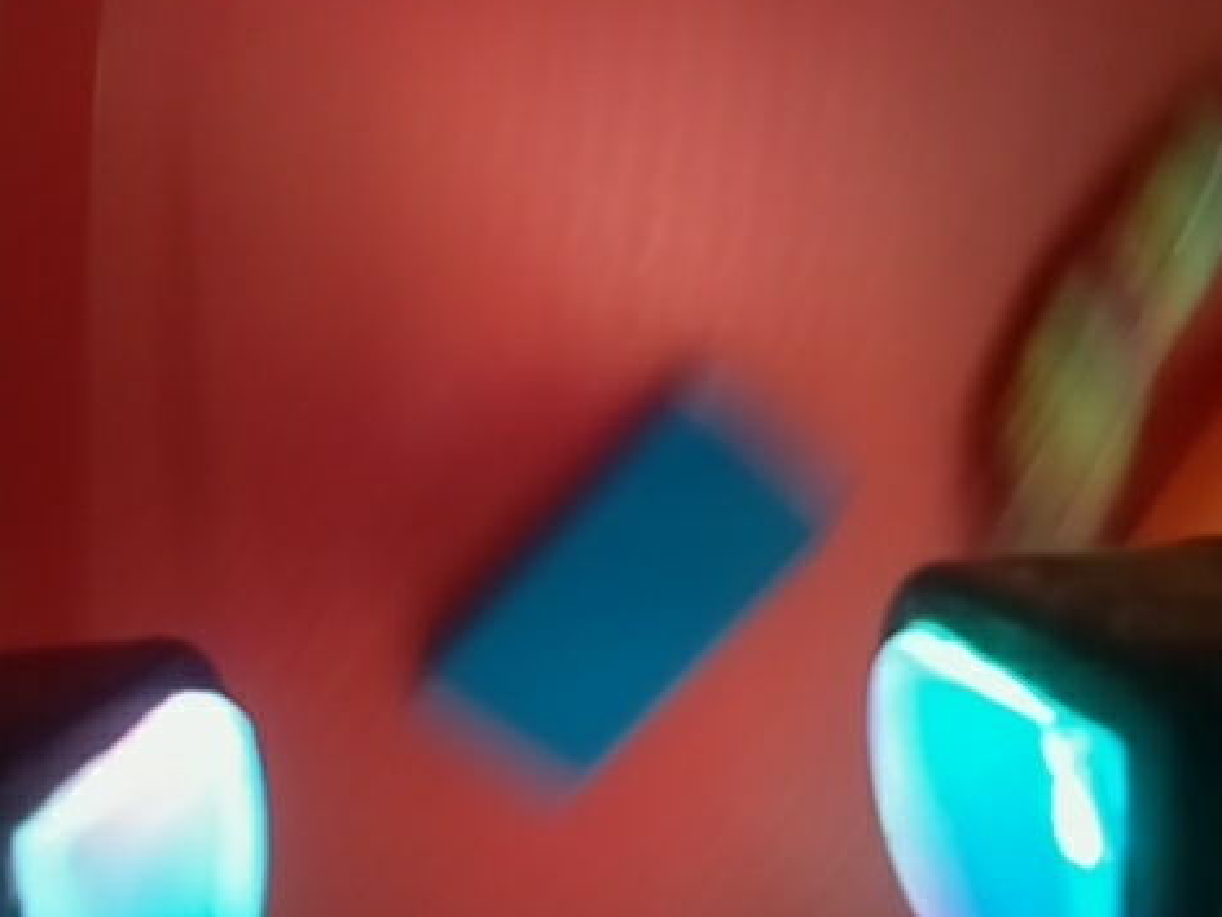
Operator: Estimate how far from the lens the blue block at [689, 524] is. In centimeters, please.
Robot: The blue block at [689, 524] sits about 12.6 cm away.
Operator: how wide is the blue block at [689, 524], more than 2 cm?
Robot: yes
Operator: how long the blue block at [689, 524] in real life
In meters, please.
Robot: 0.057 m.
